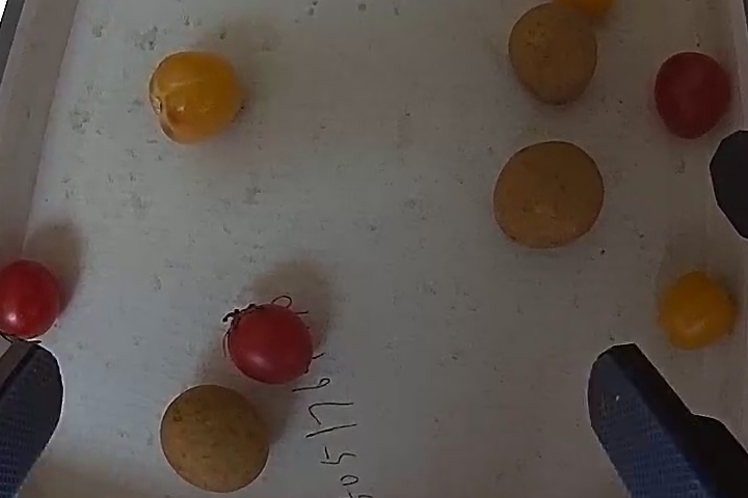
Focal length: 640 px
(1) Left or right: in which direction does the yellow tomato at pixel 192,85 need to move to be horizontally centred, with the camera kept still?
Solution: right
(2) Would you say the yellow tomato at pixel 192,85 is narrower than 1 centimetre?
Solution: no
